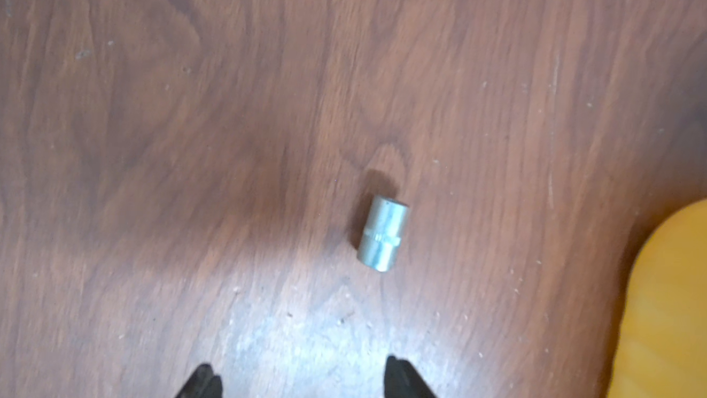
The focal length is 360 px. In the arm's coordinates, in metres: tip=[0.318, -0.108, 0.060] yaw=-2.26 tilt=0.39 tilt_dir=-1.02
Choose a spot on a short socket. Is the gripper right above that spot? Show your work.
Short socket: at (382, 234)
Spot straight below the gripper: (291, 292)
Offset right in the picture ≈ 0.032 m
Offset up in the picture ≈ 0.024 m
Picture right, in the arm's axes = (cos(yaw), sin(yaw)) = (cos(-2.26), sin(-2.26)) = (-0.636, -0.772)
Picture up, in the arm's axes = (-sin(yaw), cos(yaw)) = (0.772, -0.636)
Move = offset right × picture right + offset up × picture up = 0.032 × (-0.636, -0.772) + 0.024 × (0.772, -0.636) = (-0.002, -0.040) m
New position = tip + move = (0.318, -0.108) + (-0.002, -0.040) = (0.316, -0.148) m
Length of the move = √((-0.002)² + (-0.040)²) = 0.040 m
Lined up (within 0.02 m)? 0.040 ≥ 0.02, so no
